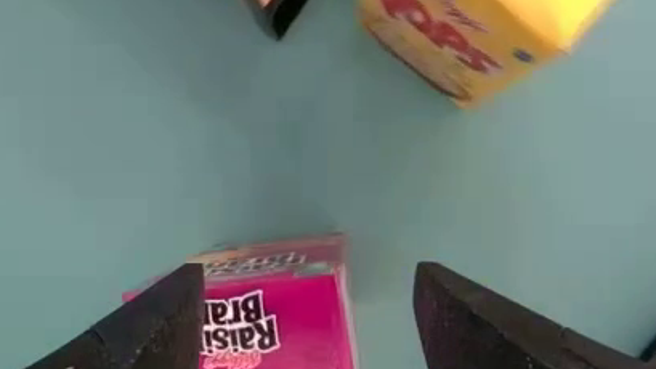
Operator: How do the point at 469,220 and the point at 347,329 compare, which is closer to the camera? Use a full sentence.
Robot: Comparing how far the point at 469,220 and the point at 347,329 are from the camera, the nearer is the point at 347,329.
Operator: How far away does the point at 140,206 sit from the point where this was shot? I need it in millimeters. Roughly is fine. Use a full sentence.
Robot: The estimated depth of the point at 140,206 from the camera is 288 mm.
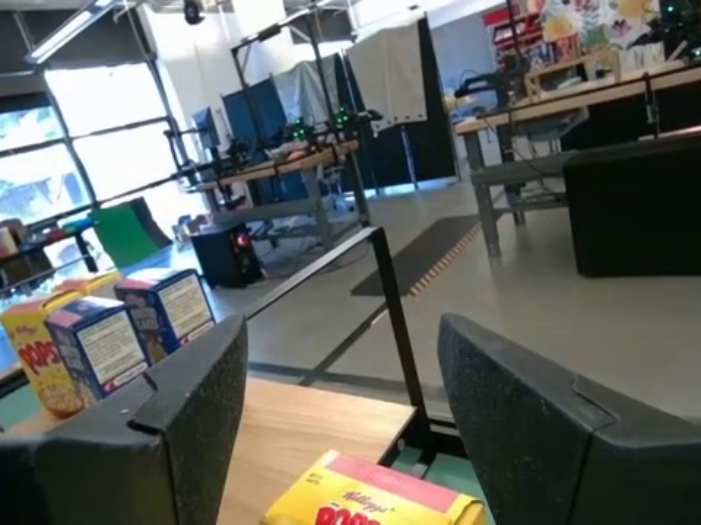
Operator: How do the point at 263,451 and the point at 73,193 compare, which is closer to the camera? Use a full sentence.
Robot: Comparing how far the point at 263,451 and the point at 73,193 are from the camera, the nearer is the point at 263,451.
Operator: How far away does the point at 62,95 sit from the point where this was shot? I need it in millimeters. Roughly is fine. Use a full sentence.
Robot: The estimated depth of the point at 62,95 from the camera is 4234 mm.
